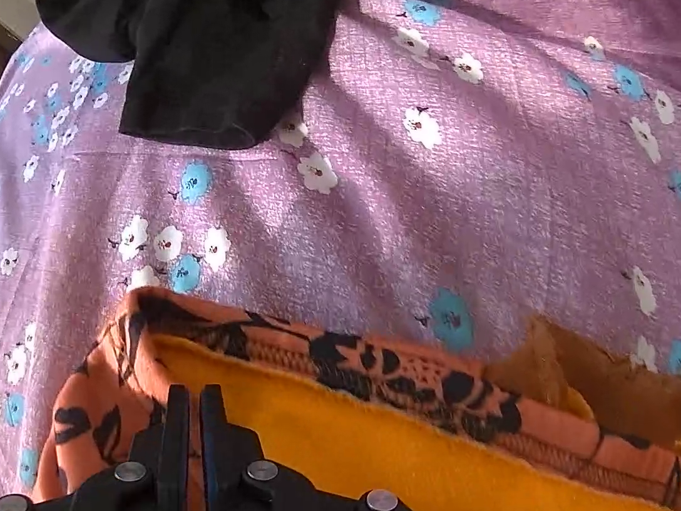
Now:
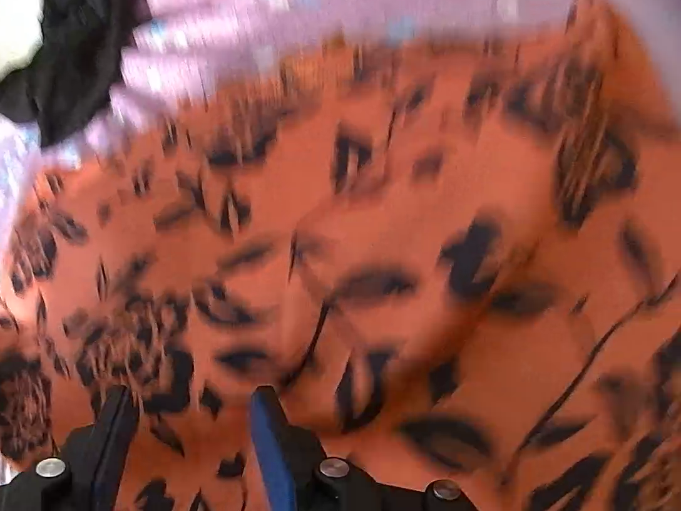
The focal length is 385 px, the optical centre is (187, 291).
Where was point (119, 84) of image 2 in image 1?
[326, 84]
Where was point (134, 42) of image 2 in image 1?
[363, 6]
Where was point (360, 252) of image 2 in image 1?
out of view
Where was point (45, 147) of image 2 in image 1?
[132, 134]
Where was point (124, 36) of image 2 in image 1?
out of view
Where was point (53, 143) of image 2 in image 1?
[152, 135]
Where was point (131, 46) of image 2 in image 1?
[357, 9]
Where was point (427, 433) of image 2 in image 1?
on the gripper
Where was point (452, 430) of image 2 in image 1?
on the gripper
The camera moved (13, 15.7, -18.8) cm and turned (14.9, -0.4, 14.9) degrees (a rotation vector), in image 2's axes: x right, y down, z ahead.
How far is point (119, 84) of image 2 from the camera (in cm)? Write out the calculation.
Same point in image 1: (326, 84)
Lens distortion: too large to triangulate
Estimated depth ≈ 39.1 cm
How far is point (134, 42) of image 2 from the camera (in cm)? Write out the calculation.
Same point in image 1: (363, 6)
Lens distortion: too large to triangulate
Estimated depth ≈ 39.4 cm
